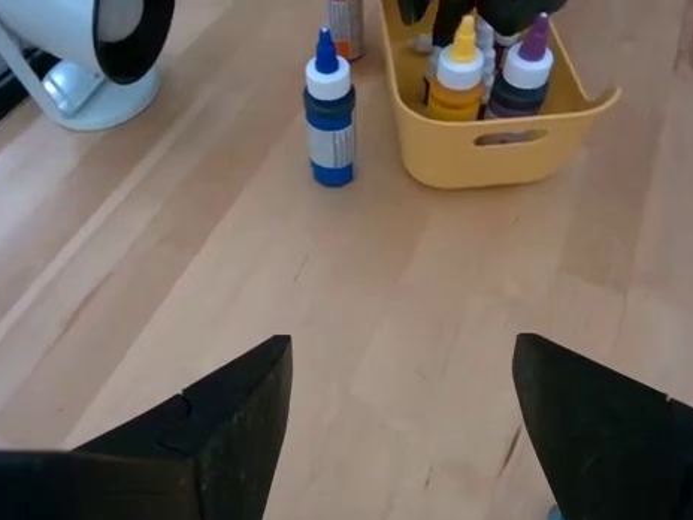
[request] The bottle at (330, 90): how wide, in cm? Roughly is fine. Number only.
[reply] 3
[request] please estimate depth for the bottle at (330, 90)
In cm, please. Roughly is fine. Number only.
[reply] 29
